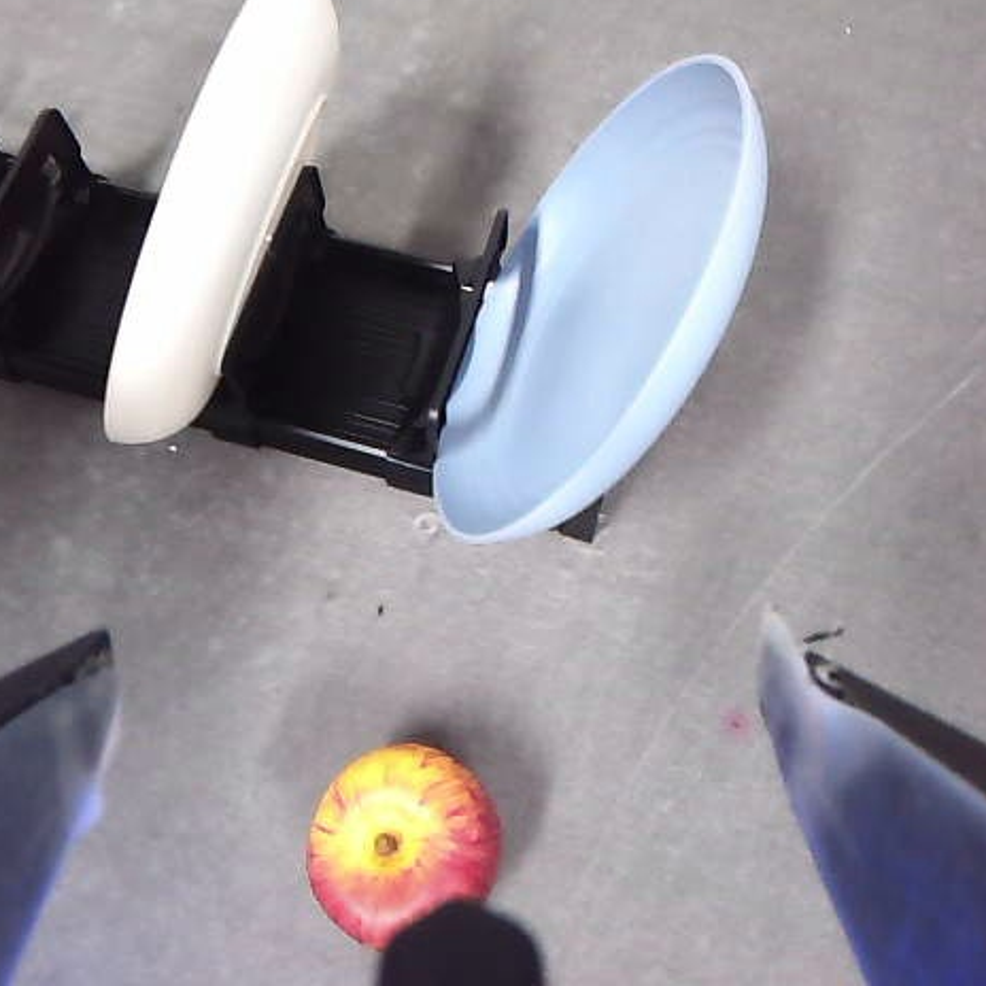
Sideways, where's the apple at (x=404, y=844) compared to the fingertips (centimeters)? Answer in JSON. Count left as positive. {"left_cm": 1.4}
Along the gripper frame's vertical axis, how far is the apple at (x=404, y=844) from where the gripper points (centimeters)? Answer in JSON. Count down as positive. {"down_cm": 17.0}
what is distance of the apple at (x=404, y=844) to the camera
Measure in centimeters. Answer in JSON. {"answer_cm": 33.6}
